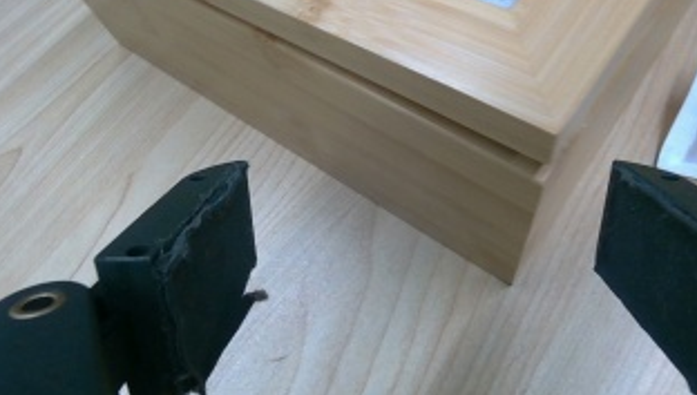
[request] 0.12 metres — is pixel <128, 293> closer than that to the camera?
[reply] yes
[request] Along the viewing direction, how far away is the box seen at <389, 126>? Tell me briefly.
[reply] Close to 0.128 metres.
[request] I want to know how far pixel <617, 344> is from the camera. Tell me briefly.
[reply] Roughly 0.149 metres from the viewpoint.
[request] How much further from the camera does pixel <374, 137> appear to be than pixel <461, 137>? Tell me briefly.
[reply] 0.030 metres more distance.
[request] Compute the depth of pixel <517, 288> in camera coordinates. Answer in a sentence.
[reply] Pixel <517, 288> sits about 0.164 metres away.
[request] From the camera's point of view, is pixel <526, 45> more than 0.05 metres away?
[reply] yes
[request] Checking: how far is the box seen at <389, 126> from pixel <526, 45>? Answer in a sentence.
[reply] My estimate is 0.042 metres.
